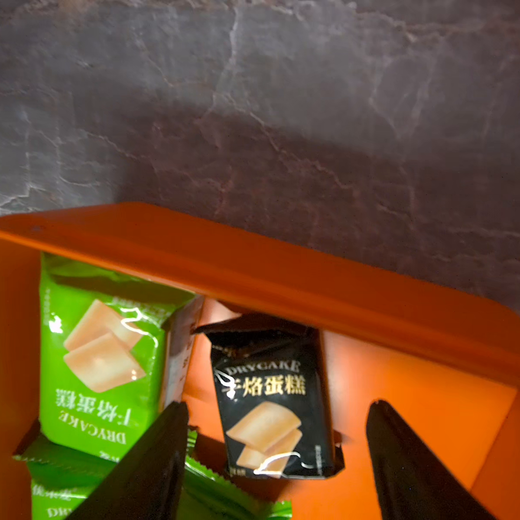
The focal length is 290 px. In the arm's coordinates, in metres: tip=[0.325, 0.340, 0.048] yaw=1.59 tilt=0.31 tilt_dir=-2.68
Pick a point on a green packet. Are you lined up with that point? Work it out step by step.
Green packet: pixel (118, 322)
Where the gripper would land: (281, 387)
Offset right in the picture ≈ -0.053 m
Offset up in the picture ≈ 0.028 m
Picture right, in the arm's axes = (cos(yaw), sin(yaw)) = (cos(1.59), sin(1.59)) = (-0.019, 1.000)
Picture up, in the arm's axes = (-sin(yaw), cos(yaw)) = (-1.000, -0.019)
Move = offset right · picture right + offset up · picture up = -0.053 · (-0.019, 1.000) + 0.028 · (-1.000, -0.019) = (-0.027, -0.054) m
Goal = tip + move = (0.325, 0.340) + (-0.027, -0.054) = (0.298, 0.286) m
Distance to move = √((-0.027)² + (-0.054)²) = 0.060 m
Lined up (within 0.02 m)? 0.060 ≥ 0.02, so no
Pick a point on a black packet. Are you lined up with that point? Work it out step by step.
Black packet: pixel (266, 354)
Where the gripper would land: (281, 387)
Offset right in the picture ≈ -0.006 m
Offset up in the picture ≈ 0.013 m
Picture right, in the arm's axes = (cos(yaw), sin(yaw)) = (cos(1.59), sin(1.59)) = (-0.019, 1.000)
Picture up, in the arm's axes = (-sin(yaw), cos(yaw)) = (-1.000, -0.019)
Move = offset right · picture right + offset up · picture up = -0.006 · (-0.019, 1.000) + 0.013 · (-1.000, -0.019) = (-0.013, -0.006) m
Goal = tip + move = (0.325, 0.340) + (-0.013, -0.006) = (0.312, 0.334) m
Distance to move = √((-0.013)² + (-0.006)²) = 0.014 m
Lined up (within 0.02 m)? 0.014 < 0.02, so yes
